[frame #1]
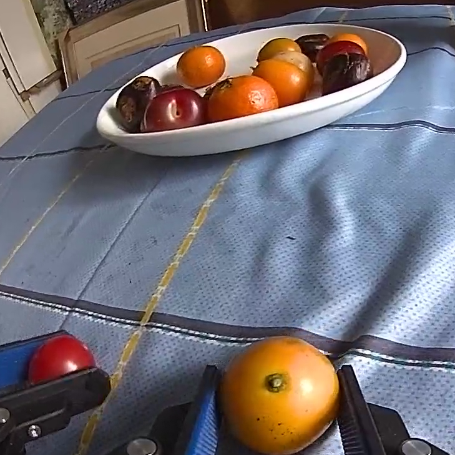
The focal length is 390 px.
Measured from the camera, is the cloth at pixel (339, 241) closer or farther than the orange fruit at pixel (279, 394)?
farther
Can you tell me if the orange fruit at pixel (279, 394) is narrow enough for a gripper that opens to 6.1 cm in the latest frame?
yes
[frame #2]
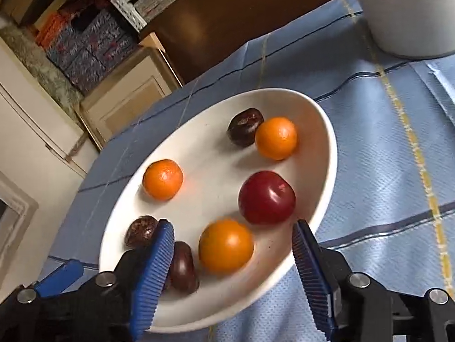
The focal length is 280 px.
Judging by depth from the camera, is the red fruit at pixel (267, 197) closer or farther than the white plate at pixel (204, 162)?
closer
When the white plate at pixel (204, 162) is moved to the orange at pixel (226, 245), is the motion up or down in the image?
down
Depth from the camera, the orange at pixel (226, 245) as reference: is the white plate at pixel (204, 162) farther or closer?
farther
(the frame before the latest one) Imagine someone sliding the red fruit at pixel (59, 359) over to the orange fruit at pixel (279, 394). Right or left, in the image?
right
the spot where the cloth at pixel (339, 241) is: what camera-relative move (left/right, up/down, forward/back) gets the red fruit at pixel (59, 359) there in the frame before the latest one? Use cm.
right: 11.5; up: 4.9; forward: 4.0
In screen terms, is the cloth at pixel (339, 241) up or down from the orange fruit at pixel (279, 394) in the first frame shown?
up
